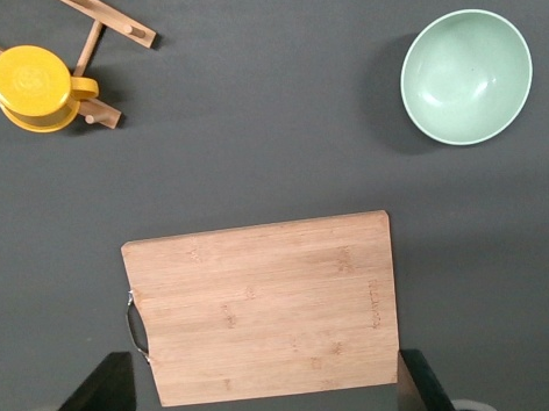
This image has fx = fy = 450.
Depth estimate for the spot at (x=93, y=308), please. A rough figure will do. ~61 cm.
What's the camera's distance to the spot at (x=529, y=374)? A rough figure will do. ~60 cm.
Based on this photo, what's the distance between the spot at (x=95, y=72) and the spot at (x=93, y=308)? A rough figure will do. ~30 cm.
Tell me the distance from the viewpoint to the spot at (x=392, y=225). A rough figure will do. ~55 cm.
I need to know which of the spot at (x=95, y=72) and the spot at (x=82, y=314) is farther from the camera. The spot at (x=82, y=314).
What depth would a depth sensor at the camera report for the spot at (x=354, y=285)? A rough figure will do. ~56 cm.
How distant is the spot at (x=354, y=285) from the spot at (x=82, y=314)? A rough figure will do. ~36 cm.
